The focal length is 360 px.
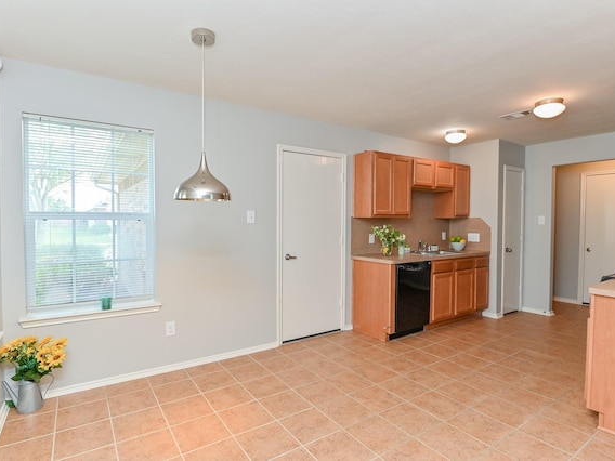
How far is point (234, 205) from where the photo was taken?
342cm

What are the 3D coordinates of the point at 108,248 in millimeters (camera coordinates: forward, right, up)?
(2857, -1599, -144)

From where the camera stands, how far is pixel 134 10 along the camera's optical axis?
1904mm

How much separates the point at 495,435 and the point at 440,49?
2.46m

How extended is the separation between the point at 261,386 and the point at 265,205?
1.69m

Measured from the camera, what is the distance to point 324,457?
6.59 feet

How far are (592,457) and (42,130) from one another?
409cm

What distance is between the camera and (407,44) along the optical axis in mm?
2272

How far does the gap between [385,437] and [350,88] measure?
2593 millimetres

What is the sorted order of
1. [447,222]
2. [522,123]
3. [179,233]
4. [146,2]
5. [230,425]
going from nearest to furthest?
[146,2] < [230,425] < [179,233] < [522,123] < [447,222]

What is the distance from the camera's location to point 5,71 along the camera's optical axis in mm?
2436

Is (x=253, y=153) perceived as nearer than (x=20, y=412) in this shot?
No

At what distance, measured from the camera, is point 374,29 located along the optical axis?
2099mm

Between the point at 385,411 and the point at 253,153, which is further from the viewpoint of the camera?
the point at 253,153

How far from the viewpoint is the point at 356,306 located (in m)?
4.31

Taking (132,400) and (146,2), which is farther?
(132,400)

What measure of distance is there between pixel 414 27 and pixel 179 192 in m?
1.65

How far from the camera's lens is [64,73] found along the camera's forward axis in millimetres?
2627

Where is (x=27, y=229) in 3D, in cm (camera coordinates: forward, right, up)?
(255, -202, 0)

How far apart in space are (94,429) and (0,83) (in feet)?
7.85

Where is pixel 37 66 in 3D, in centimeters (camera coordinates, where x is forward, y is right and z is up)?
(253, -194, 117)

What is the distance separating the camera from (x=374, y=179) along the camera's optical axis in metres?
4.10

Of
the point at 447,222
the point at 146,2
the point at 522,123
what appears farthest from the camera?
the point at 447,222
